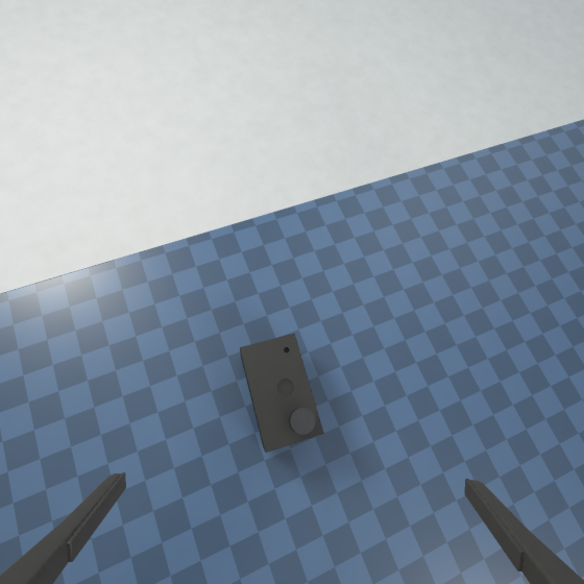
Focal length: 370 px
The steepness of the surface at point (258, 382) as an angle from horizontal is 0 degrees.
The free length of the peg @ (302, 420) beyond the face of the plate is 1.7 cm.
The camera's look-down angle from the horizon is 70 degrees.
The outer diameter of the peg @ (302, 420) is 2.4 cm.
